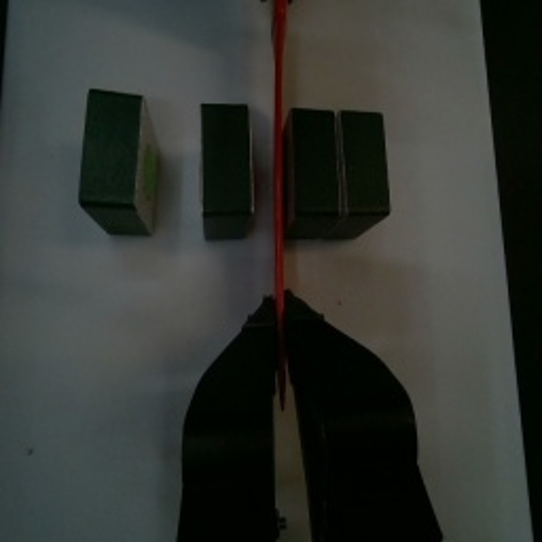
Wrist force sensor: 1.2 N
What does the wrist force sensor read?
1.2 N
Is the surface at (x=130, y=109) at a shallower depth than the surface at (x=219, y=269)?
yes
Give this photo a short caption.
Gripper and thin red object among dark green blocks
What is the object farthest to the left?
It is a dark green block with a pale, speckled side that has a lighter green patch.
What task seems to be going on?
Separating a row of blocks
